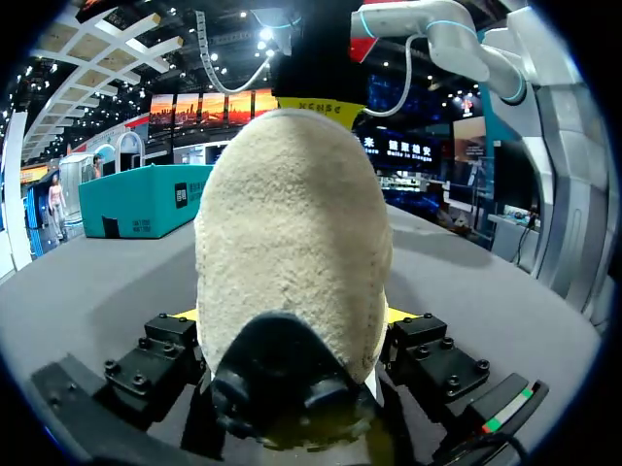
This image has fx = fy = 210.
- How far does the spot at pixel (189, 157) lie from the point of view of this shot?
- 450.5 centimeters
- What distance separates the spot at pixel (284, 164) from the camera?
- 5.7 centimeters
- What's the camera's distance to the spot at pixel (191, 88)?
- 391.8 centimeters
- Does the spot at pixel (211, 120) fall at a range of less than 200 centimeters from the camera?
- Nope
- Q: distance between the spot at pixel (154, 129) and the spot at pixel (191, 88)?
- 152.9 centimeters
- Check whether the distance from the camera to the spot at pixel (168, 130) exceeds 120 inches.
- Yep
